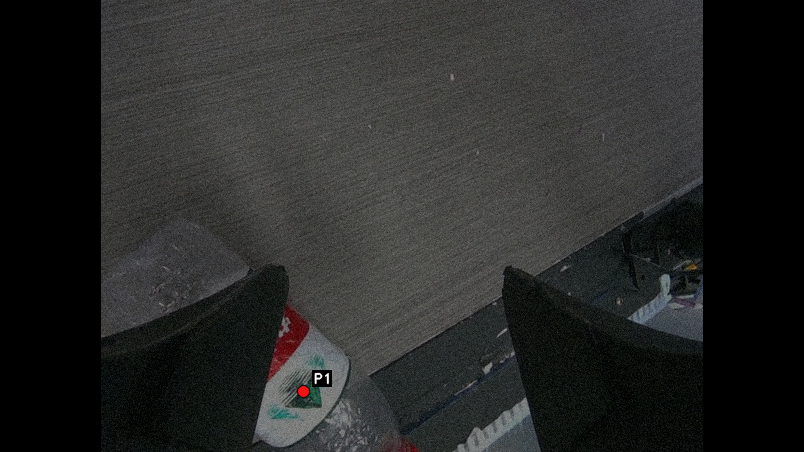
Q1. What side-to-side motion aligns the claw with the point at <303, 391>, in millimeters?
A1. left 49

